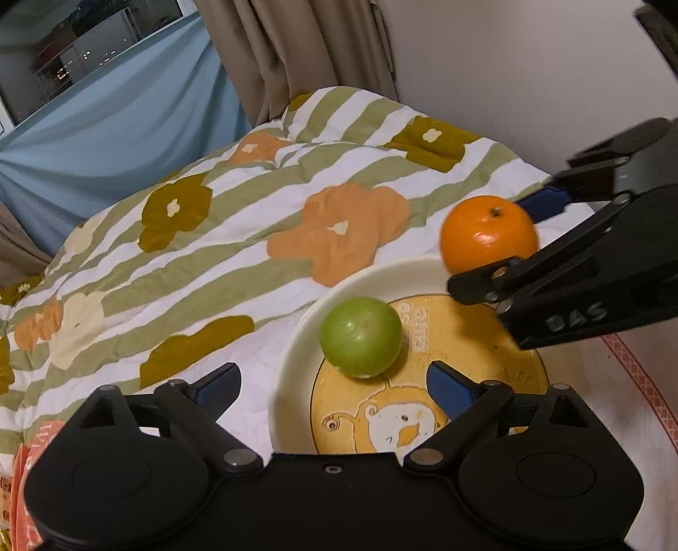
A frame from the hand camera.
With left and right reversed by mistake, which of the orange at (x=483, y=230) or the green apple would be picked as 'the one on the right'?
the green apple
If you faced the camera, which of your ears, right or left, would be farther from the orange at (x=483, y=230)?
right
